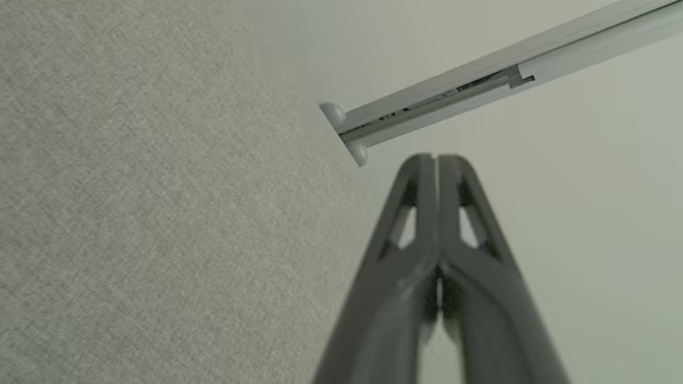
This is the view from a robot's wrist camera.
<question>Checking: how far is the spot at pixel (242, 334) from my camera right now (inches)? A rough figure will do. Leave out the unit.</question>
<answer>10</answer>
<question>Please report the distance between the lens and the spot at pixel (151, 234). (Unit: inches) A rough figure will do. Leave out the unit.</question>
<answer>9</answer>
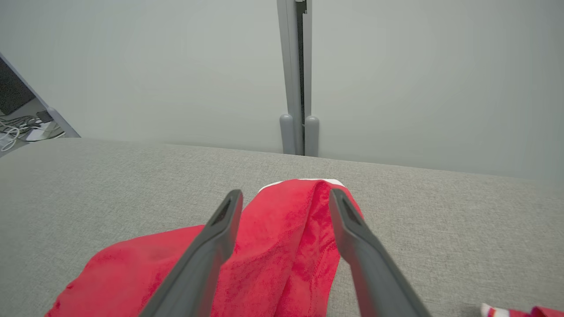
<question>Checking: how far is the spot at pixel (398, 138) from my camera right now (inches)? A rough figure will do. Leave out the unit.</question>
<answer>22</answer>
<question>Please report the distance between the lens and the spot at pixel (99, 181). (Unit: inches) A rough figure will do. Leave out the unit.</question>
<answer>12</answer>
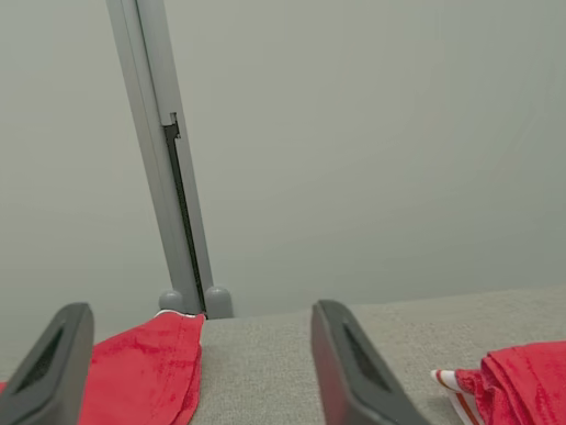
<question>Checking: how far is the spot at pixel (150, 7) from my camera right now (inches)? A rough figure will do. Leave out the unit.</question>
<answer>27</answer>
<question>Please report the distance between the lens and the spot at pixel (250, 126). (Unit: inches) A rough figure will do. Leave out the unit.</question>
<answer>29</answer>
